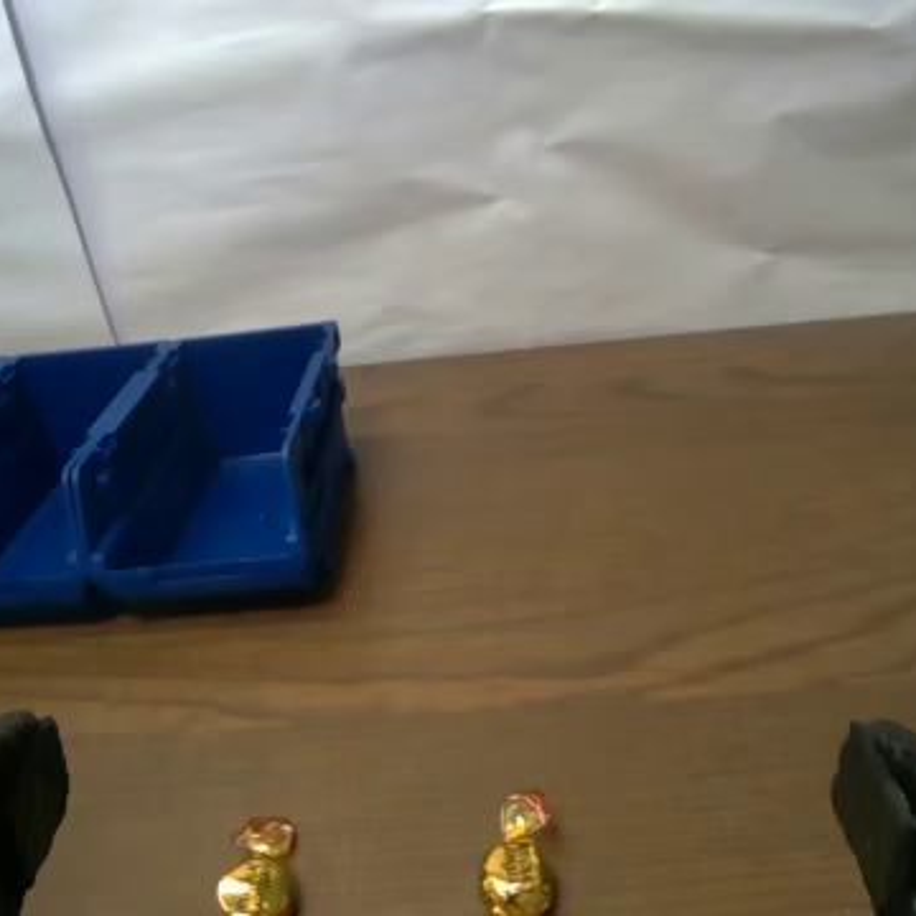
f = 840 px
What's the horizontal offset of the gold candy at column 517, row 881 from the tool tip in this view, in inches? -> right by 0.6
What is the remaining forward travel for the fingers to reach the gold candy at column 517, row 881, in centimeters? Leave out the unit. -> 8.8
